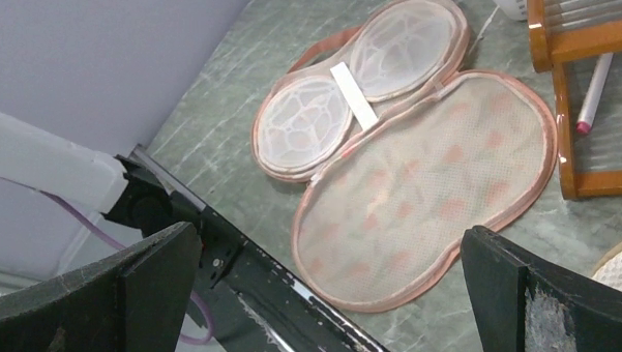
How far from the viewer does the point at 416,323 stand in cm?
42.2

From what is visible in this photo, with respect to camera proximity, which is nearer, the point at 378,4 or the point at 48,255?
the point at 378,4

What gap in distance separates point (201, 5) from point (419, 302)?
678mm

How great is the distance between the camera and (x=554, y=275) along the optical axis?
0.299 ft

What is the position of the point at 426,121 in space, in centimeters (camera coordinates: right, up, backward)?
(13.5, 6.3, -51.1)

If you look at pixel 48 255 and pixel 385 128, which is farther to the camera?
pixel 48 255

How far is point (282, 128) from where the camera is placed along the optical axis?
0.63m

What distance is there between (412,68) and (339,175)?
0.15 metres

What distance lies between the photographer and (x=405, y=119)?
0.52 meters

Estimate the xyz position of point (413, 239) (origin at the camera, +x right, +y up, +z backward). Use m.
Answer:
(0.107, -0.066, -0.462)

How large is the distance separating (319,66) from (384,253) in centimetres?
29.9

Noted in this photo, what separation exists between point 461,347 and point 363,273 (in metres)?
0.12

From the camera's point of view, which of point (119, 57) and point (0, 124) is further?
point (119, 57)

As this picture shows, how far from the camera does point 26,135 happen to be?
46.1 cm

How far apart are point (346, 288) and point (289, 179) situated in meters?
0.17

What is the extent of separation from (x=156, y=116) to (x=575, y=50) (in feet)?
2.45

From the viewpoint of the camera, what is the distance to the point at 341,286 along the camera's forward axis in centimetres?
47.9

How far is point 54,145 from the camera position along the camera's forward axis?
47.9 cm

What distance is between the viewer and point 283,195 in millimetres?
600

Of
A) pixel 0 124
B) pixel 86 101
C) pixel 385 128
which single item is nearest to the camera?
pixel 0 124

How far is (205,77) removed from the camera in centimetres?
84.6

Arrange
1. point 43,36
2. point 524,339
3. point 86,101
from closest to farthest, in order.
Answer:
1. point 524,339
2. point 43,36
3. point 86,101

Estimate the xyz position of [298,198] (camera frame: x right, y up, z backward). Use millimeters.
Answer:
(-15, -29, -582)
